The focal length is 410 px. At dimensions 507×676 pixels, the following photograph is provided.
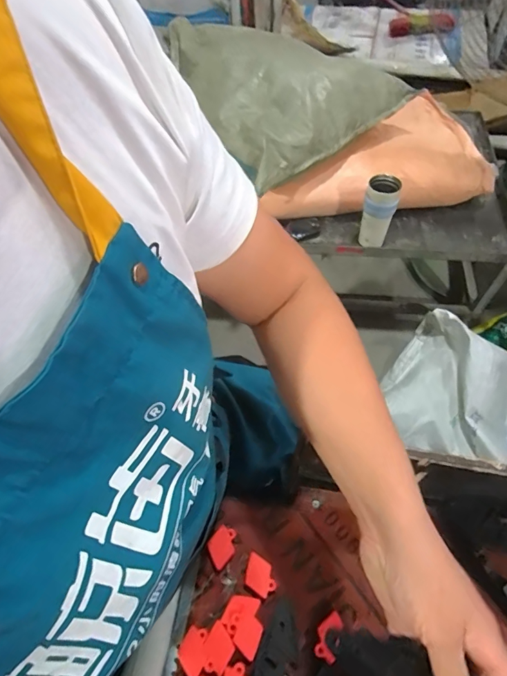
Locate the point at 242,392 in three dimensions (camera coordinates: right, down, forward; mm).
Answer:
(-15, 73, 551)

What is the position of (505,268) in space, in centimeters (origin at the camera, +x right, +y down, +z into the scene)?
(73.4, -20.2, 118.1)

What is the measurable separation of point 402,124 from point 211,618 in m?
1.383

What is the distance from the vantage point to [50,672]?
0.211m

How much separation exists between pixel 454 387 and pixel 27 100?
134.4cm

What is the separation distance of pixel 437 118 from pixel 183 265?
137.8cm

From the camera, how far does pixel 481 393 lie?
4.042ft

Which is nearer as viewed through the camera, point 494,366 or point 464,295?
point 494,366

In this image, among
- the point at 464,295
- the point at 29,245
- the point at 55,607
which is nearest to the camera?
the point at 29,245

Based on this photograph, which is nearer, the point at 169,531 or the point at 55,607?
the point at 55,607

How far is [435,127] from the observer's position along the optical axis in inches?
49.39

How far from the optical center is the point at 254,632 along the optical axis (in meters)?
0.429

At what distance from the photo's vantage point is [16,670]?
7.74 inches

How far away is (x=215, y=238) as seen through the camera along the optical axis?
0.267m

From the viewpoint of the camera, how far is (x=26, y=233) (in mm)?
174

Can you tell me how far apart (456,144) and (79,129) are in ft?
4.226

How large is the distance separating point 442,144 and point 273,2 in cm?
150.3

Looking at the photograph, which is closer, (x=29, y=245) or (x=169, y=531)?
(x=29, y=245)

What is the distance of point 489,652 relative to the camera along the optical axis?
26.4 cm

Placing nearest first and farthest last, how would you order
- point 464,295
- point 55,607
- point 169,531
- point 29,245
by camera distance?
point 29,245
point 55,607
point 169,531
point 464,295

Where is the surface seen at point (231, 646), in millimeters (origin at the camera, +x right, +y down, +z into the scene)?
(-23, 316, 424)

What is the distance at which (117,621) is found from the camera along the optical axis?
23.4 centimetres

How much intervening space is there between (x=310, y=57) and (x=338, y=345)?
109.4 centimetres
